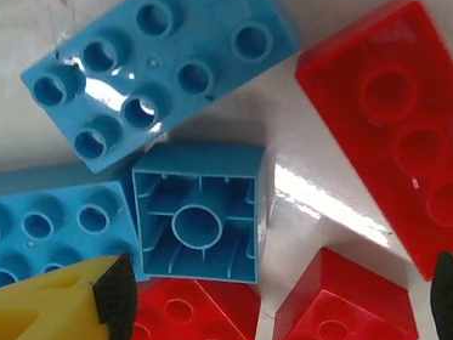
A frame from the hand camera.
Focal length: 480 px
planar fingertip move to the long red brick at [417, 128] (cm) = right 3, then up 2
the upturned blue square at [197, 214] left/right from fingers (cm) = left 2
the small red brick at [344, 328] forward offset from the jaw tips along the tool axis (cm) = 2
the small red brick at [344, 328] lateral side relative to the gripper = right
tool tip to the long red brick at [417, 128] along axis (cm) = 3
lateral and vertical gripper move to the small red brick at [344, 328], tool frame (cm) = right 2, then down 4
